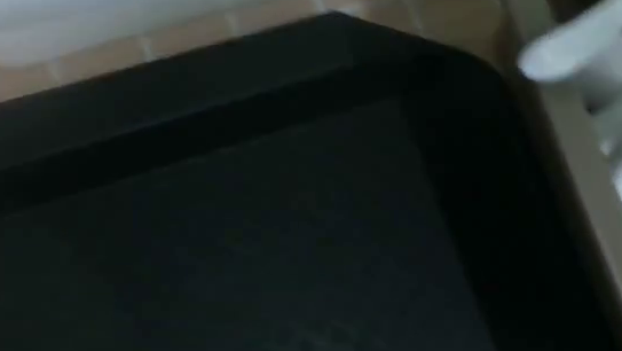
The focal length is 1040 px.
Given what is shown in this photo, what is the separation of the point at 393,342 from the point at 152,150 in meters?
0.126

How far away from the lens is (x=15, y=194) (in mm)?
408

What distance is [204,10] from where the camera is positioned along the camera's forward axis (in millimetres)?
434

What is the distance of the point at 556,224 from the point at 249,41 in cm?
15.3

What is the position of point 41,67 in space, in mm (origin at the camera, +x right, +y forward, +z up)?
(-112, 430, 45)

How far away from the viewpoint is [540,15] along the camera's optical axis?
37.5cm

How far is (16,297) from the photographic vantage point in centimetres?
40.7

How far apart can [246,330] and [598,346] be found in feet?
0.488

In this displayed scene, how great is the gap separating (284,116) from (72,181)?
9.1cm

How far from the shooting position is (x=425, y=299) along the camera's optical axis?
0.436 meters

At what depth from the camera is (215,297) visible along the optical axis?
0.421 m

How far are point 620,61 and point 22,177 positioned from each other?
25.3 centimetres

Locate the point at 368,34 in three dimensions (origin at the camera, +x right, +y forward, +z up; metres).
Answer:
(0.024, 0.431, 0.058)

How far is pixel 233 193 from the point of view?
17.00 inches

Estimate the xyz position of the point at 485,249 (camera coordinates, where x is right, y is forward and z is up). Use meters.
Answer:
(0.074, 0.444, -0.032)

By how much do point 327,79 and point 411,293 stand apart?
96mm

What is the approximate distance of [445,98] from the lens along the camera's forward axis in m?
0.453

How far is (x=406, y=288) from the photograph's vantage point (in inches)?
17.14
